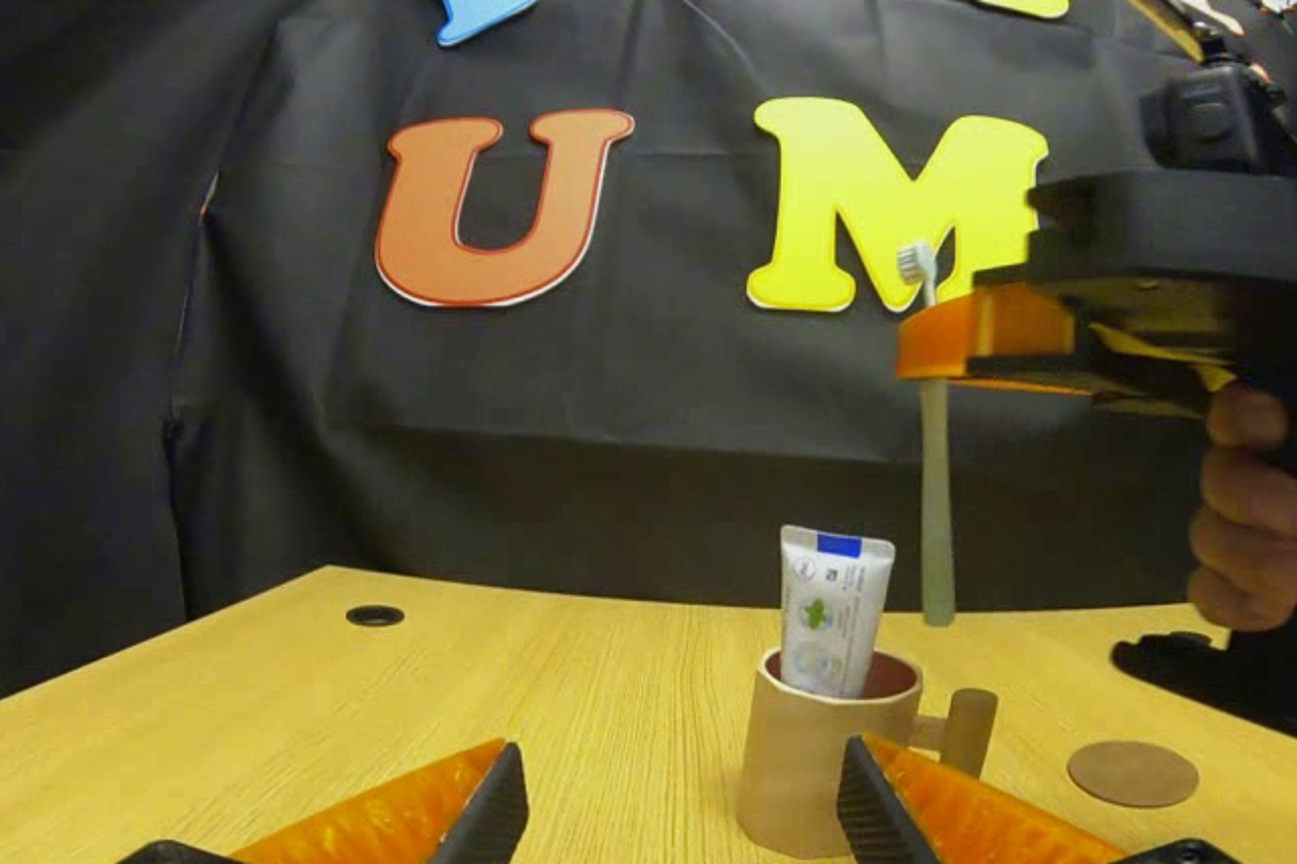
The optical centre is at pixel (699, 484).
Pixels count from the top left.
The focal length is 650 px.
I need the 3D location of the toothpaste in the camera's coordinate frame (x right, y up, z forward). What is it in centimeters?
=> [5.0, -2.8, 23.0]
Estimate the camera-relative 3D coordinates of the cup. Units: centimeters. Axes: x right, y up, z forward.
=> [4.3, -10.0, 23.0]
